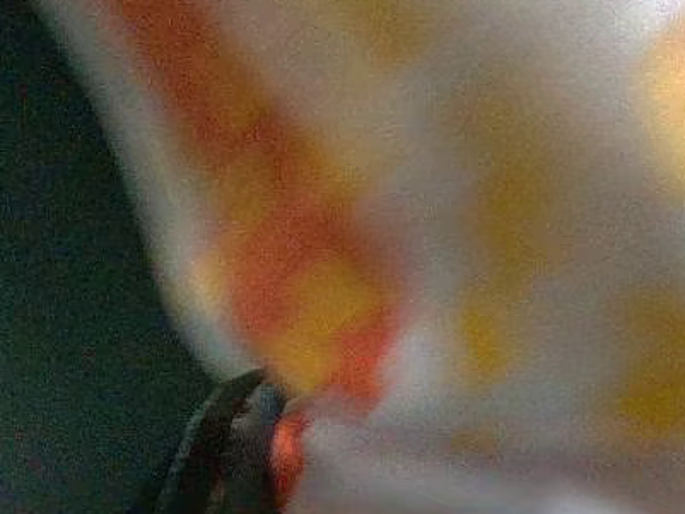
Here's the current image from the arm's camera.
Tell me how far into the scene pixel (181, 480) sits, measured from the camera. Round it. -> Approx. 8 cm
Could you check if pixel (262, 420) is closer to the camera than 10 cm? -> Yes
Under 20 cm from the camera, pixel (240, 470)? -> Yes
